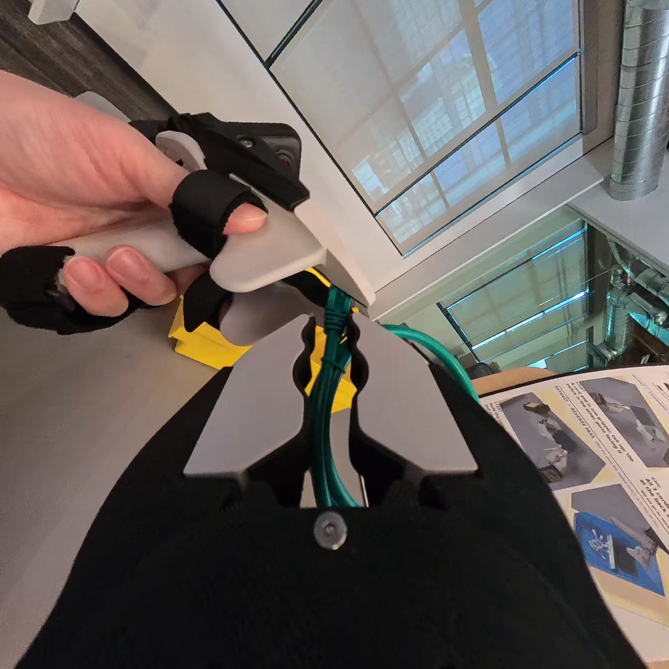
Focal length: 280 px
> Estimate the distance from the camera to pixel (3, 228). In m, please. Leave out the unit.
0.11
> Estimate the distance from the camera to pixel (184, 74). In m, please. Leave out the unit.
1.99
> Estimate the distance from the camera to pixel (642, 567). In m, please. Leave out the unit.
0.30
> Estimate the distance from the camera to pixel (597, 243). In m, please. Leave out the unit.
3.78
